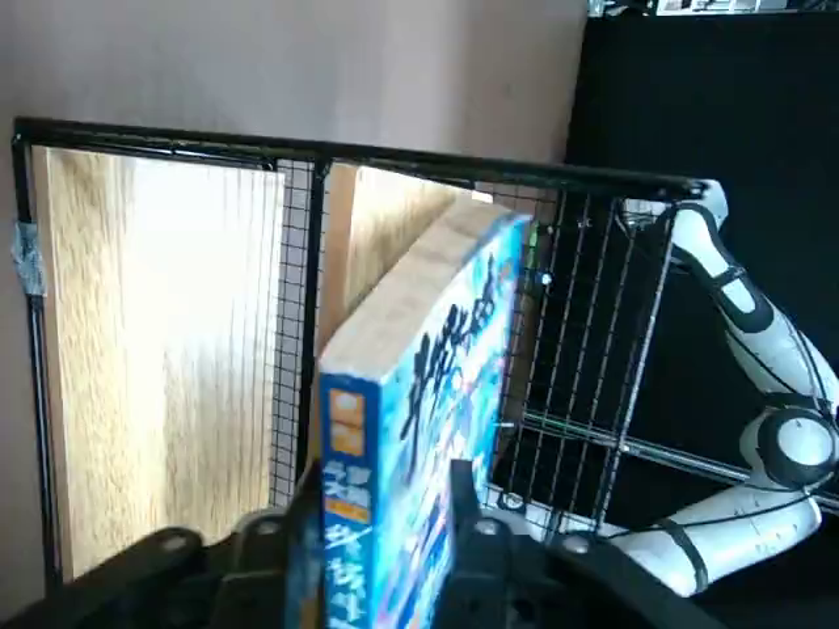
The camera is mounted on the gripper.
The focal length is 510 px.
Pointing the fingers straight at the illustrated light-blue book seen at (445, 381) calls for a shift of 0.015 meters right and 0.033 meters up.
